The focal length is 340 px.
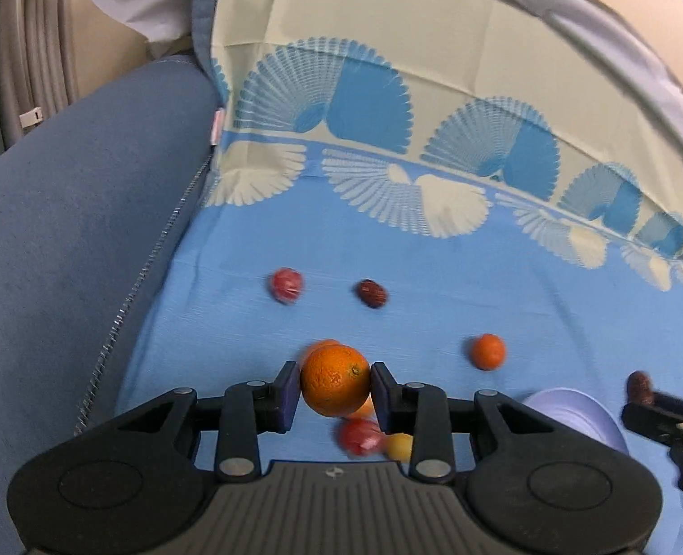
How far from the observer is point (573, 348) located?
34.5cm

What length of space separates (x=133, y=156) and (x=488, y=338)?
39.0 cm

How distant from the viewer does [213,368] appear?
0.27 m

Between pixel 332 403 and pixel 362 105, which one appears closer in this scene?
pixel 332 403

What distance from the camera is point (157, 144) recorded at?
11.13 inches

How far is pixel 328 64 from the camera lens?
405 mm

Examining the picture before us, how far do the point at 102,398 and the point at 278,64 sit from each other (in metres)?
0.45

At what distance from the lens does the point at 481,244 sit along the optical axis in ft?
1.45

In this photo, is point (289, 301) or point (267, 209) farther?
point (267, 209)

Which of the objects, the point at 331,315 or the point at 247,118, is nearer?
the point at 331,315

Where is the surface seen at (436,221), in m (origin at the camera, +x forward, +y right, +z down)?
(0.459, 0.136, -0.081)

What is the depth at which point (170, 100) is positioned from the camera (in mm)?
319

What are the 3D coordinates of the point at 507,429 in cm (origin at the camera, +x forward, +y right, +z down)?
(6.9, 4.1, 3.7)

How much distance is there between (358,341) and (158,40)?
0.54 m

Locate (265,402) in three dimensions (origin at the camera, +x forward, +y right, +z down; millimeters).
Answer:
(100, -24, 40)

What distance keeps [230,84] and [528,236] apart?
51.4 cm

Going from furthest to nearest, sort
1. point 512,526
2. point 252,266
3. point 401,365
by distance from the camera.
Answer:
point 252,266
point 401,365
point 512,526

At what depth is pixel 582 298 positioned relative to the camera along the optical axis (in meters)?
0.41

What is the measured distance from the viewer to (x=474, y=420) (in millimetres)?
87

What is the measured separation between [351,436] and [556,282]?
0.38 m

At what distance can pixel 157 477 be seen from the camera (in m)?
0.05

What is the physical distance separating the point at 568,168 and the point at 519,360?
415mm

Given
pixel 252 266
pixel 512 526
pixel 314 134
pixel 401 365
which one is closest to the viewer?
pixel 512 526
